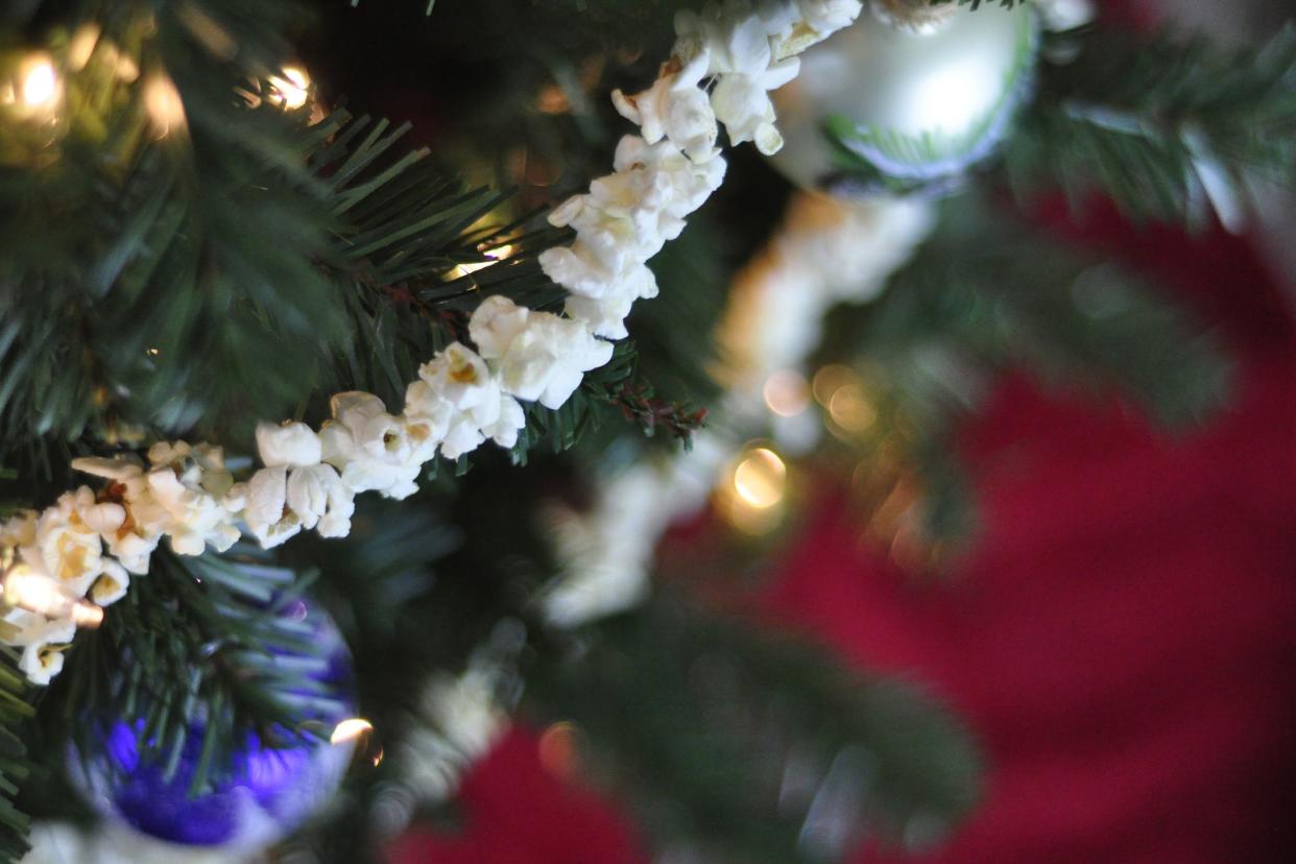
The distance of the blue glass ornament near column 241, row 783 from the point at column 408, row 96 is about 17.1 cm.
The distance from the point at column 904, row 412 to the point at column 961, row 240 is 6.2 cm.
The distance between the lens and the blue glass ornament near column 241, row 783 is 35.2 cm.
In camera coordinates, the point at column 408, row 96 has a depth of 38.1 cm.
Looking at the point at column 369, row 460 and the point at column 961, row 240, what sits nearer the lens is the point at column 369, row 460.
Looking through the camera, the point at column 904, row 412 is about 51.7 cm away.
